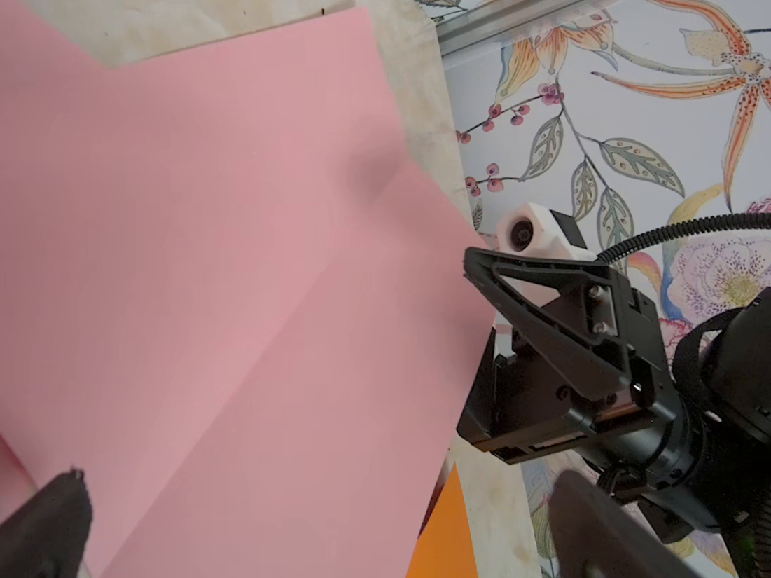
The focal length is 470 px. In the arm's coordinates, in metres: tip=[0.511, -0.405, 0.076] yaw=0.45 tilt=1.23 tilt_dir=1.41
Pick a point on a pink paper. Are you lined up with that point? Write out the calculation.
Pink paper: at (105, 228)
Spot straight below the gripper: (136, 491)
Gap right in the image: about -0.024 m
Gap up in the image: about 0.061 m
Image right, in the arm's axes = (cos(yaw), sin(yaw)) = (cos(0.45), sin(0.45)) = (0.900, 0.435)
Image up, in the arm's axes = (-sin(yaw), cos(yaw)) = (-0.435, 0.900)
Move = gap right * image right + gap up * image up = -0.024 * (0.900, 0.435) + 0.061 * (-0.435, 0.900) = (-0.048, 0.044) m
New position = tip + move = (0.511, -0.405) + (-0.048, 0.044) = (0.463, -0.361) m
Distance to move = sqrt((-0.048)^2 + 0.044^2) = 0.065 m
Lined up (within 0.02 m)? 0.065 >= 0.02, so no
